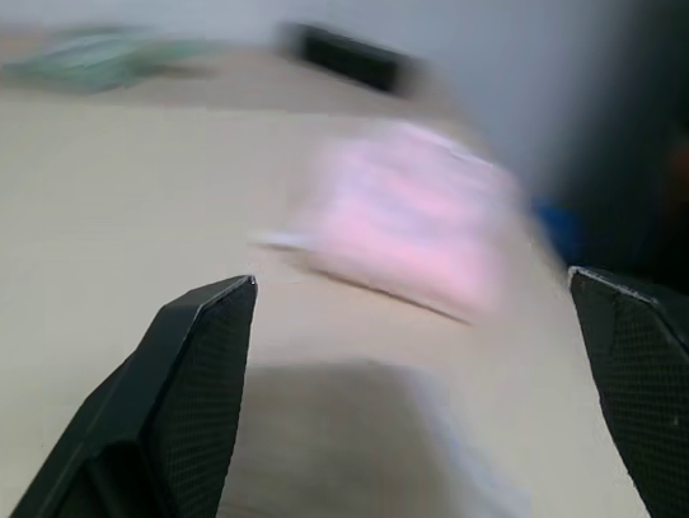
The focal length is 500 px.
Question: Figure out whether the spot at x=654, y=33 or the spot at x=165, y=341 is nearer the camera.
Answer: The spot at x=165, y=341 is nearer.

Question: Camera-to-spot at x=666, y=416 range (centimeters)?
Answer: It's 7 cm away.

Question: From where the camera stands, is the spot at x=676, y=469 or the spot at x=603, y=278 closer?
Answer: That would be the spot at x=676, y=469.

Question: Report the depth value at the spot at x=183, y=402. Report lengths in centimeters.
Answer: Somewhere near 7 cm.

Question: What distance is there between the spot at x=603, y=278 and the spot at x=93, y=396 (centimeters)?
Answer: They're about 8 cm apart.

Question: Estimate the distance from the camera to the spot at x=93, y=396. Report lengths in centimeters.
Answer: About 6 cm.

